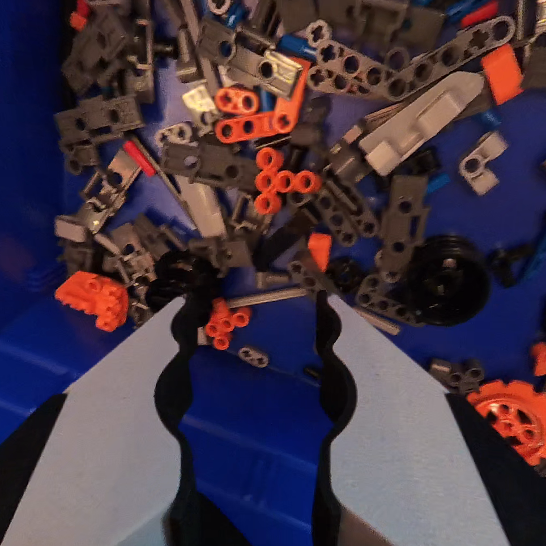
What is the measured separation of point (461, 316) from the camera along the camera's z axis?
0.176m

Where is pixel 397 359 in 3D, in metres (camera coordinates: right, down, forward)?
(0.028, 0.021, 0.102)

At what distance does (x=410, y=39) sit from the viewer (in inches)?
6.32

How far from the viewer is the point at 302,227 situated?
7.21 inches

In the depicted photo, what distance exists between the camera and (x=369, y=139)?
0.168m

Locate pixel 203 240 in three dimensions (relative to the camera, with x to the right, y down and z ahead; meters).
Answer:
(-0.030, -0.011, 0.197)

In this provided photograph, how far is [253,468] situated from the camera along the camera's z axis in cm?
17.9

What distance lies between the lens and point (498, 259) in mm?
179

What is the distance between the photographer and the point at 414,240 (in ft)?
0.598

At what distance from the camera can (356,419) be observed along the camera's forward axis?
8.3cm

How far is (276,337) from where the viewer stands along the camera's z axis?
0.222 metres
